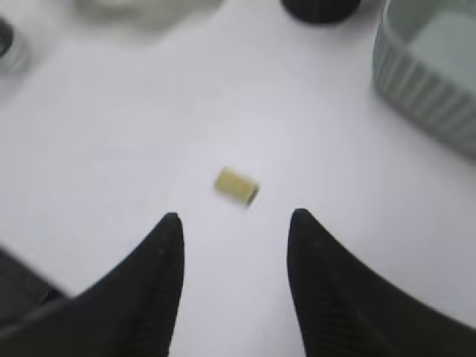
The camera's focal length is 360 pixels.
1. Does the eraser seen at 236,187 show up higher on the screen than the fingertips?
Yes.
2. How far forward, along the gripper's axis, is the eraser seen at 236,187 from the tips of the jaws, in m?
Roughly 0.173 meters ahead of the tips.
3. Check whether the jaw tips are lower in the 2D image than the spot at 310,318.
No.
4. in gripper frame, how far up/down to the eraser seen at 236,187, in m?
Move 0.071 meters down.
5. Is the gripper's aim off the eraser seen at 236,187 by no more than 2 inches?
no
